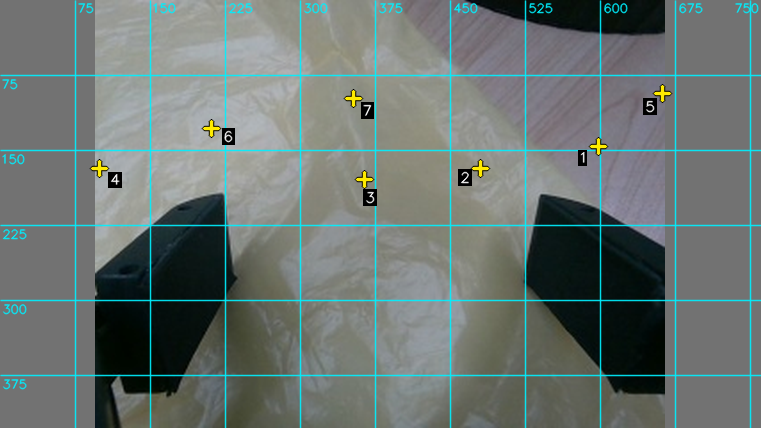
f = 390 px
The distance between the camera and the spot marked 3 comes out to 0.12 m.
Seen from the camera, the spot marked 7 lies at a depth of 0.13 m.
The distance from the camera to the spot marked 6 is 0.12 m.
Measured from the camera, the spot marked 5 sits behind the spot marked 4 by 0.03 m.
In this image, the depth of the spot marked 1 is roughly 0.13 m.
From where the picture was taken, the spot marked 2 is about 0.12 m away.
